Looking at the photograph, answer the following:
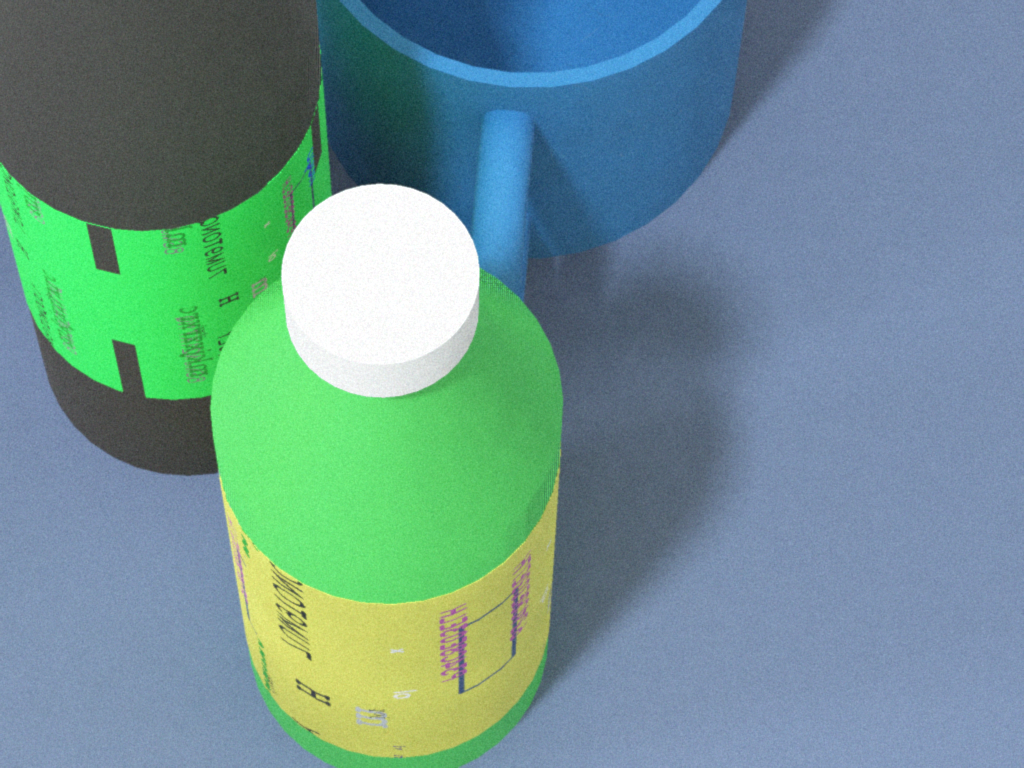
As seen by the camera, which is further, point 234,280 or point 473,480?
point 234,280

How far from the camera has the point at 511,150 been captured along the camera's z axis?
693mm

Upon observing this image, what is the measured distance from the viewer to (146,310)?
66.5 centimetres

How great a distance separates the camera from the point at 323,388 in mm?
584

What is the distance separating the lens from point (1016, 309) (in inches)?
29.77

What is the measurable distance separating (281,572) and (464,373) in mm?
59

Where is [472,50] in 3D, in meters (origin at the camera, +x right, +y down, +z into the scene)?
(-0.008, -0.069, 0.773)

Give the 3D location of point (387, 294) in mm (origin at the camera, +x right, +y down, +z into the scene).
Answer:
(-19, -14, 568)

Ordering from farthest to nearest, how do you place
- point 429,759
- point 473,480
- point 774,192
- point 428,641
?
point 774,192 > point 429,759 > point 428,641 > point 473,480

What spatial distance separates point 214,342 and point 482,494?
0.318ft

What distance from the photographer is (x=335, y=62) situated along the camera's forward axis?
724mm

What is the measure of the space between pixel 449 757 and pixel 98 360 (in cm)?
10.0

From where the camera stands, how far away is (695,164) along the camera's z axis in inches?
29.84

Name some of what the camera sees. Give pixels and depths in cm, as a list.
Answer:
- mug (531, 126): 69.9 cm

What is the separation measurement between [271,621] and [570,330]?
121 mm

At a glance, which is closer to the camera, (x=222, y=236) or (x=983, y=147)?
(x=222, y=236)

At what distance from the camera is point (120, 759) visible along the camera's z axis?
28.26 inches

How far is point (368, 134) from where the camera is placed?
73.5 cm
